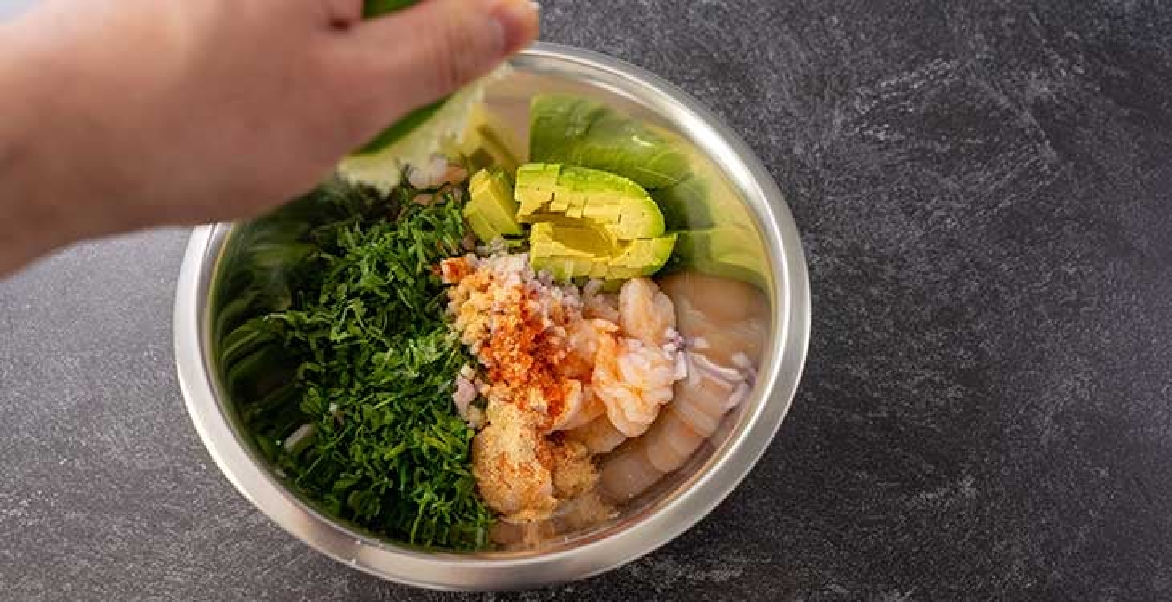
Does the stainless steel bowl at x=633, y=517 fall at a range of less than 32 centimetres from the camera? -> Nope.
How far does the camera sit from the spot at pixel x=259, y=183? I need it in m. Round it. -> 0.45 metres.
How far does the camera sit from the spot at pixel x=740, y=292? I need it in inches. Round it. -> 24 inches.
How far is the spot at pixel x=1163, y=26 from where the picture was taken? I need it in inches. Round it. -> 28 inches.
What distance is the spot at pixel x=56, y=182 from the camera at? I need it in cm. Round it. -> 43 centimetres.
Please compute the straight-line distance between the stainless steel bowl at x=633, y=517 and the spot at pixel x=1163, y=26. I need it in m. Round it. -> 0.32 metres.
